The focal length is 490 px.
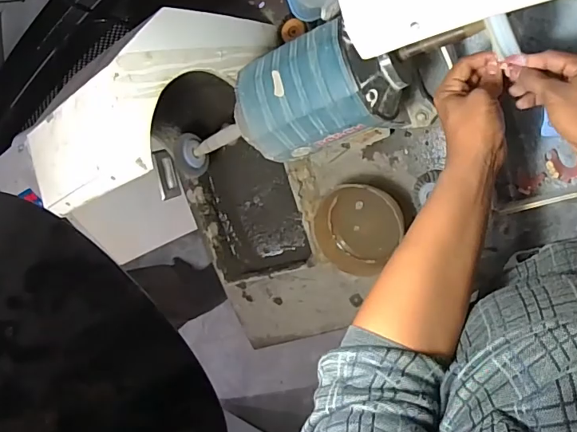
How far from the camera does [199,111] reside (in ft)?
2.468

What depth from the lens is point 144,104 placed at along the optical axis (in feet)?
1.551

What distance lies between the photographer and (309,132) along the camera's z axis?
53.2 centimetres

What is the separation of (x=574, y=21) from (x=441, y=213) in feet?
1.037

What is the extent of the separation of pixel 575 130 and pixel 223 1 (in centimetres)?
56.9

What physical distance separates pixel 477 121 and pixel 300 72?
0.619 feet

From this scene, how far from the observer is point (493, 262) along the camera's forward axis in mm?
621

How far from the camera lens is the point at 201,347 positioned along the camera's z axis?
6.481 feet

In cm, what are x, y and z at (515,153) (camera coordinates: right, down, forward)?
(28.3, -8.2, 56.9)

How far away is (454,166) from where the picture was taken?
44.7 centimetres

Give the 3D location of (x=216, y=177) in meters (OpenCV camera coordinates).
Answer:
(-0.122, -0.063, 0.807)

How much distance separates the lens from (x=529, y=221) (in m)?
0.582

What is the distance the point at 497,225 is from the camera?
1.995ft

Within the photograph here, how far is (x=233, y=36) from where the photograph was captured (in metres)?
0.624

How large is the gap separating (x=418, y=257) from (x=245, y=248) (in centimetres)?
44.3

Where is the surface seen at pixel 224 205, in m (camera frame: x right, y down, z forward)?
(-0.108, -0.018, 0.815)
